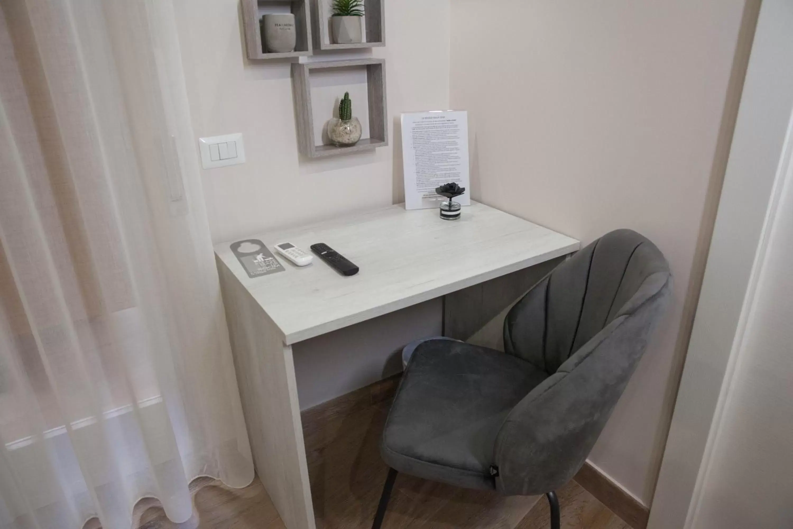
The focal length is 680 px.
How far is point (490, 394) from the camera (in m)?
1.677
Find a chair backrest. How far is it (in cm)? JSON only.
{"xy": [577, 355], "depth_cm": 133.9}
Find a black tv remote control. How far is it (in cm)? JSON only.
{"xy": [334, 259], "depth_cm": 172.2}
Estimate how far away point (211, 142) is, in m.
1.780
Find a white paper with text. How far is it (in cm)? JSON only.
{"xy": [434, 156], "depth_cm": 207.3}
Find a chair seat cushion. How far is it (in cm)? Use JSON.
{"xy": [453, 411], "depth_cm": 162.2}
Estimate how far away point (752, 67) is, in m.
1.347
